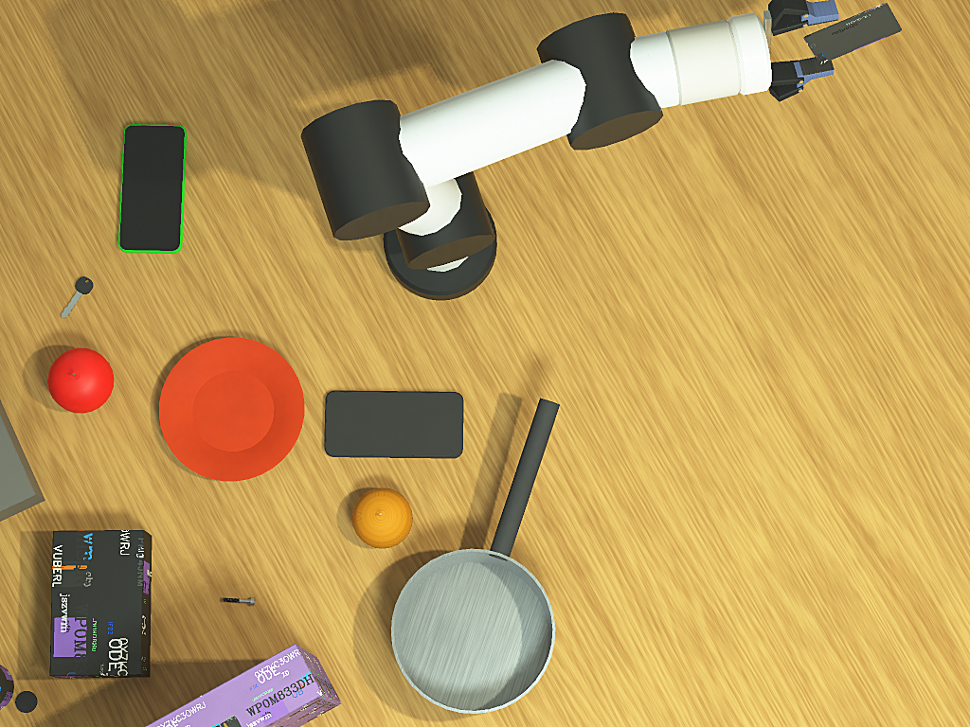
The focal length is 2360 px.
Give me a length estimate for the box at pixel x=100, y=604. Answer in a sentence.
In the real world, the longest dimension of the box at pixel x=100, y=604 is about 0.15 meters.

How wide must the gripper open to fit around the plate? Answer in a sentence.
The plate is approximately 0.16 meters in width.

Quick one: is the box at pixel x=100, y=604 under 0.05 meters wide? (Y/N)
N

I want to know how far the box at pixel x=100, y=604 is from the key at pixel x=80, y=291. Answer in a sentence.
The distance from the box at pixel x=100, y=604 to the key at pixel x=80, y=291 is 0.36 meters.

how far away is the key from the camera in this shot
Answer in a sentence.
From the lens, the key is about 2.60 meters away.

